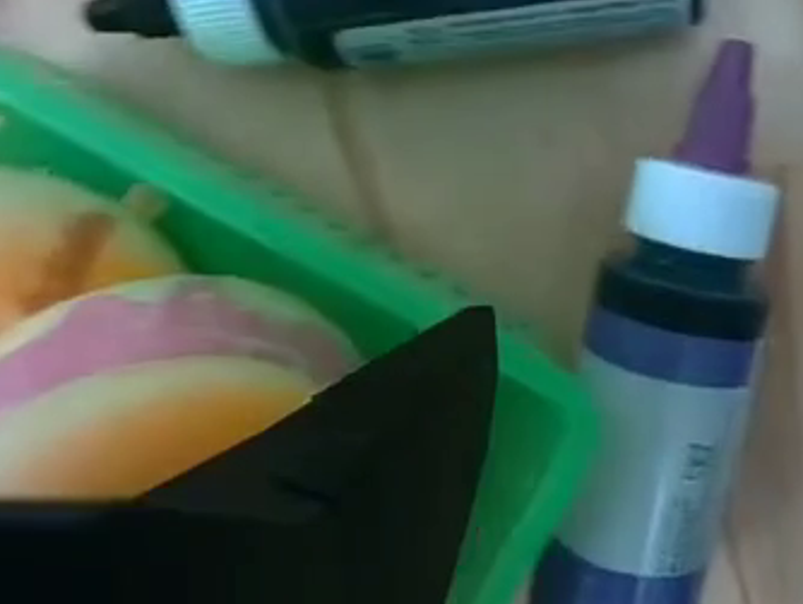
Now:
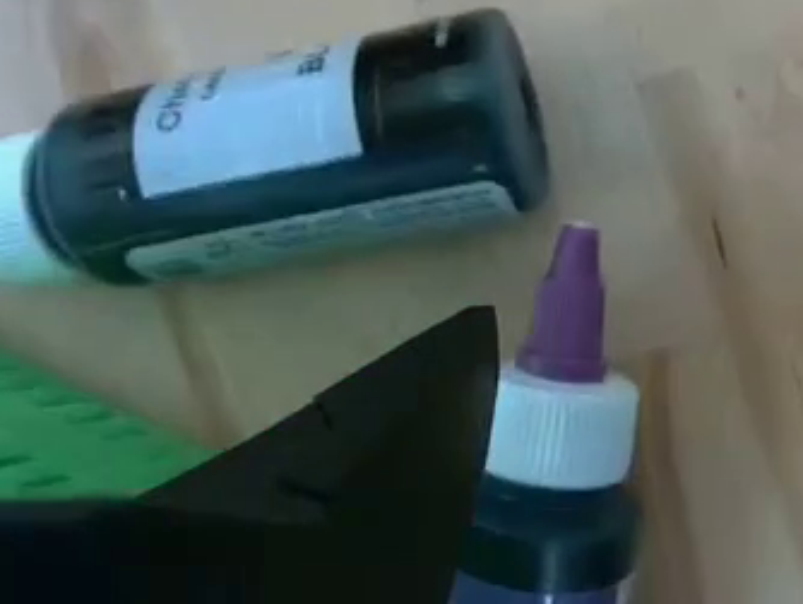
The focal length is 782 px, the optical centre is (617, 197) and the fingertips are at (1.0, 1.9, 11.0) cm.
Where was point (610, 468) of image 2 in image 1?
[751, 246]
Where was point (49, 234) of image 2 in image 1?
[267, 12]
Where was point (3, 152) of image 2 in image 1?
out of view
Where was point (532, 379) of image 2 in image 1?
[693, 166]
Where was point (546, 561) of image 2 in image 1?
[698, 313]
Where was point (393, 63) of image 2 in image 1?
out of view
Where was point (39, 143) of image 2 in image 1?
out of view
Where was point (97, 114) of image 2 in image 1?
out of view
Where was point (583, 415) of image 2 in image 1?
[730, 200]
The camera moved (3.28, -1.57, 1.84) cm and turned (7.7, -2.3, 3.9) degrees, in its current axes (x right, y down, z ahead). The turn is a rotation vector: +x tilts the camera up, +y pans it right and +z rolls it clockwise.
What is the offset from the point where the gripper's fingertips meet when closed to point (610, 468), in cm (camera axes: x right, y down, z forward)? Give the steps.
In image 1: (751, 246)
Lens distortion: small
Without the rotation = (751, 246) rotated by (-7.7, 2.3, -3.9) degrees = (793, 343)
Shift in x = 793 - 610 = 183 px
Pixels from centre = 793 - 617 = 176 px
Depth = (focal length * move right - pixels from centre * move ahead) / shift = (782 * 3.28 - 176 * 1.84) / 183 = (2564.96 - 323.84) / 183 = 2241.12 / 183 = 12.2 cm
Right of the camera = (x - centre x) * depth / focal length = (610 - 617) * 12.2 / 782 = -0.1 cm
Down from the camera = (y - centre y) * depth / focal length = (468 - 197) * 12.2 / 782 = 4.2 cm
From the fingertips = (right, down, depth) - fingertips = (-0.1, 4.2, 12.2) - (1.0, 1.9, 11.0) = (-1.1, 2.3, 1.2) cm
Between the fingers? no
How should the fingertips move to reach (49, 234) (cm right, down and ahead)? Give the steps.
In image 1: (267, 12)
Lens distortion: small
Without the rotation = (267, 12) rotated by (-7.7, 2.3, -3.9) degrees = (303, 144)
Shift in x = 303 - 49 = 254 px
Pixels from centre = 303 - 617 = -314 px
Depth = (focal length * move right - pixels from centre * move ahead) / shift = (782 * 3.28 - (-314) * 1.84) / 254 = (2564.96 - (-577.76)) / 254 = 3142.72 / 254 = 12.4 cm
Right of the camera = (x - centre x) * depth / focal length = (49 - 617) * 12.4 / 782 = -9.0 cm
Down from the camera = (y - centre y) * depth / focal length = (234 - 197) * 12.4 / 782 = 0.6 cm
From the fingertips = (right, down, depth) - fingertips = (-9.0, 0.6, 12.4) - (1.0, 1.9, 11.0) = (-10.0, -1.3, 1.4) cm
Between the fingers? no
